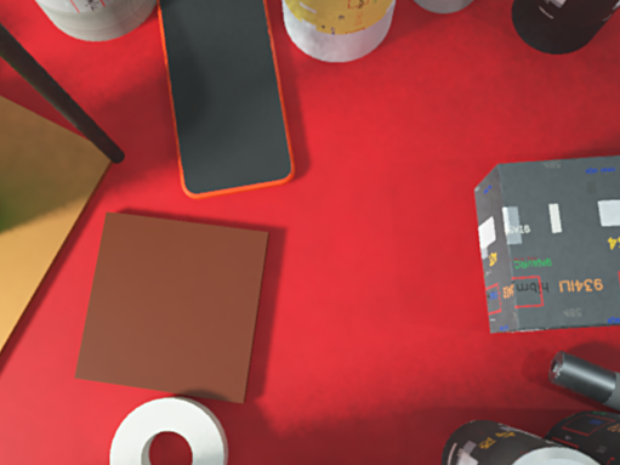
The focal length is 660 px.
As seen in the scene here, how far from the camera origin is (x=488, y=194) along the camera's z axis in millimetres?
406

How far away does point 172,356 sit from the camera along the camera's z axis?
414 mm

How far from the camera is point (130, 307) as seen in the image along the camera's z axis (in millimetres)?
420

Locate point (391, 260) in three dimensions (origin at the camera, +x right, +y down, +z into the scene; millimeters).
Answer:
(53, 18, 432)

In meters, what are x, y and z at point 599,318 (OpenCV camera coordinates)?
(0.157, 0.047, 0.364)

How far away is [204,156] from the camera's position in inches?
17.25

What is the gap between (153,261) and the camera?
16.74 inches

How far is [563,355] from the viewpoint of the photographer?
0.402 m

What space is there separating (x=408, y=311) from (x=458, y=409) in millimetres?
67

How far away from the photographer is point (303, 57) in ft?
1.506

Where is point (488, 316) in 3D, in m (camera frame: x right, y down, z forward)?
(0.113, 0.053, 0.424)

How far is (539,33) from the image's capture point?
1.442 ft

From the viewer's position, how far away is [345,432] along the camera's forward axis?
41.2 cm

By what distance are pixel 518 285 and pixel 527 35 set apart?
18.5 cm
